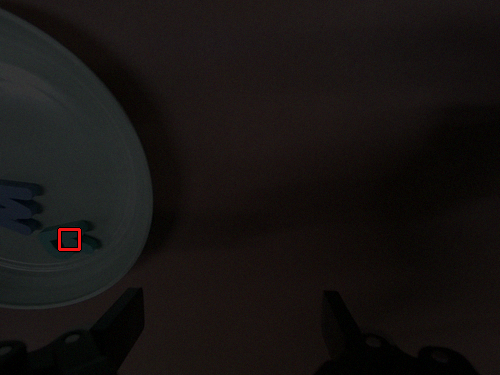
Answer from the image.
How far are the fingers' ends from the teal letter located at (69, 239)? ~132mm
